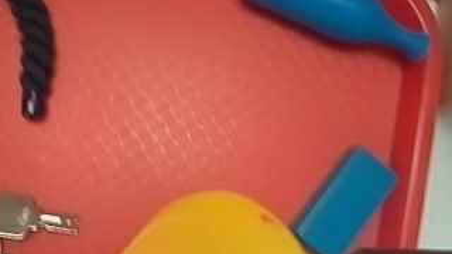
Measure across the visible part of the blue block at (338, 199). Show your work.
Actual size ≈ 3.2 cm
Edge pixels: (322, 188), (368, 221)
Size in pixels = √((368 − 322)² + (221 − 188)²) = 57 px
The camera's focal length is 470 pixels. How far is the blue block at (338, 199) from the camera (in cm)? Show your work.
Distance = focal length × actual size ÷ size in pixels = 470 × 3.2 ÷ 57 = 26.4 cm
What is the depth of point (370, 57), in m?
0.281
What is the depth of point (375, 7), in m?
0.261
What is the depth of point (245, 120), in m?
0.268
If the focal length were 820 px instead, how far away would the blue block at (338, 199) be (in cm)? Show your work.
Distance = focal length × actual size ÷ size in pixels = 820 × 3.2 ÷ 57 = 46.0 cm
